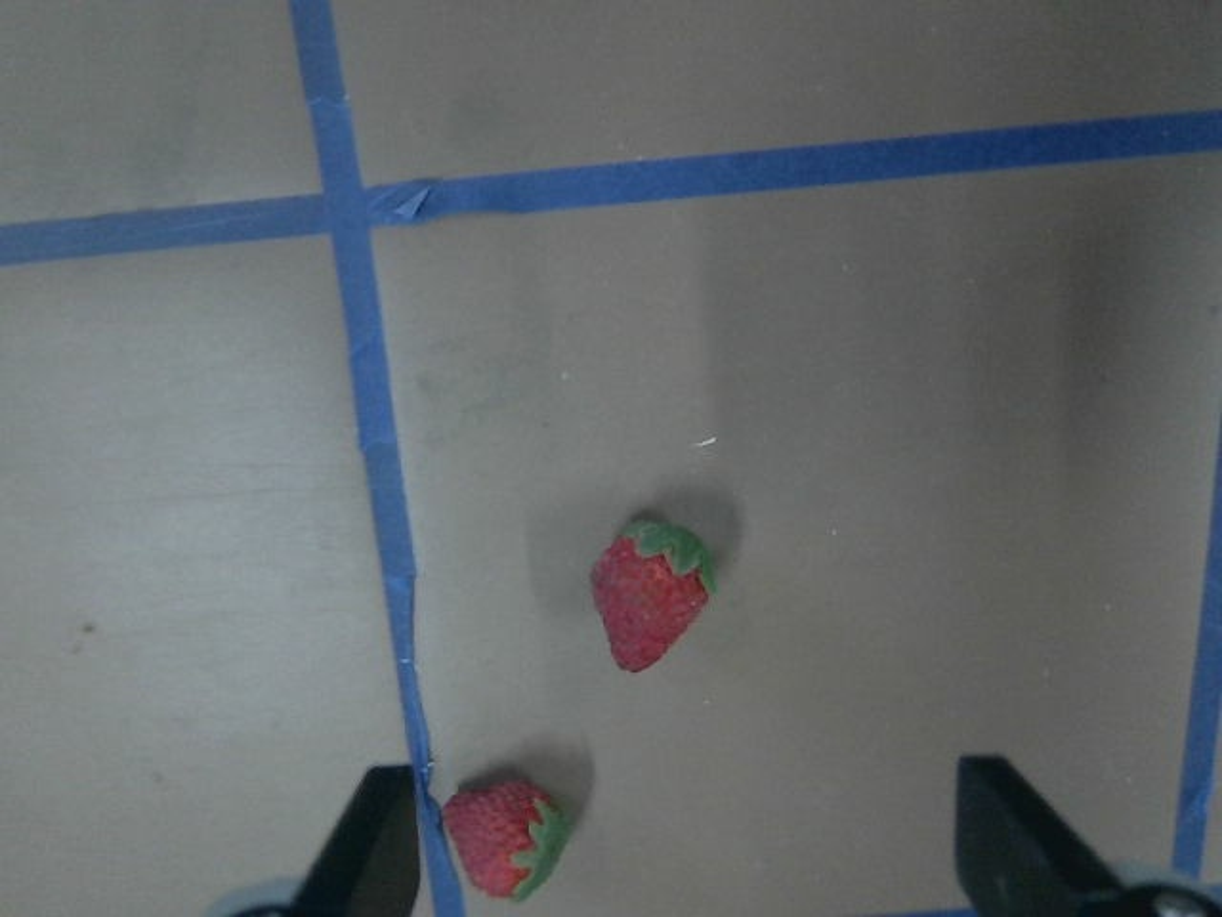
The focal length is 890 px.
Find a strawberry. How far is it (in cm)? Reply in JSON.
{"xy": [652, 581], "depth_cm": 22.6}
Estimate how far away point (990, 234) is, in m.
0.231
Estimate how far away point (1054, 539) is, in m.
0.254
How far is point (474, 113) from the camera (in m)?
0.221
